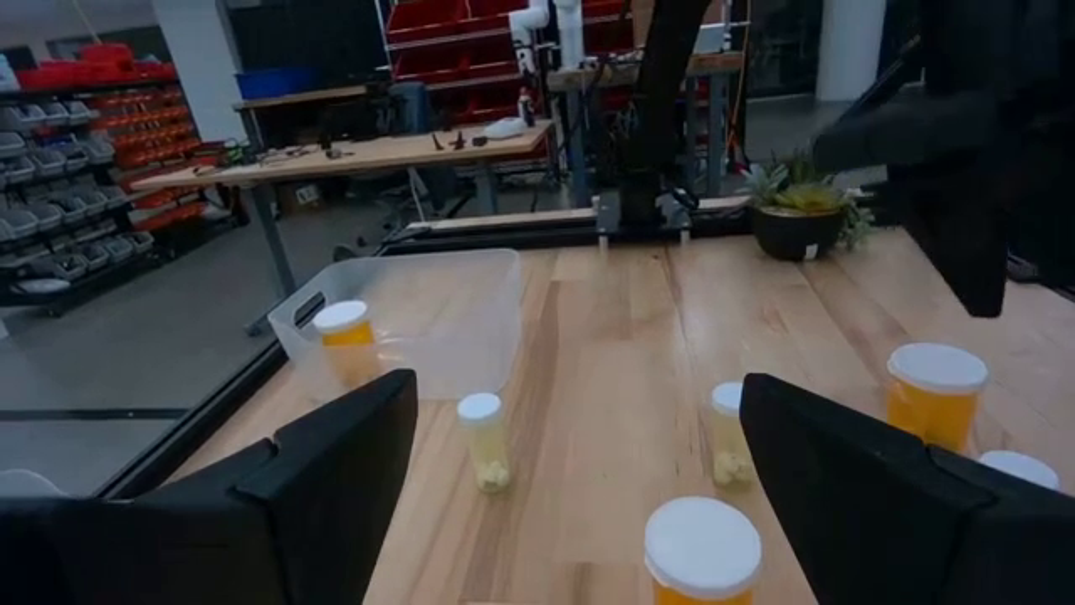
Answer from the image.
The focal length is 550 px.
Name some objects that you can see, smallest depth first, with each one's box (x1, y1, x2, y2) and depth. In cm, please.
1. clear vial: [457, 393, 511, 492], 31.9 cm
2. wooden workbench: [180, 230, 1075, 605], 48.0 cm
3. clear plastic bin: [269, 250, 522, 402], 58.2 cm
4. wooden workbench: [133, 121, 551, 190], 232.6 cm
5. blue plastic bin: [235, 67, 316, 101], 342.2 cm
6. clear plastic bin: [30, 150, 67, 178], 344.6 cm
7. clear plastic bin: [40, 103, 69, 126], 345.0 cm
8. clear plastic bin: [66, 101, 92, 126], 355.3 cm
9. red plastic bin: [393, 49, 467, 84], 358.2 cm
10. clear plastic bin: [101, 239, 134, 264], 381.5 cm

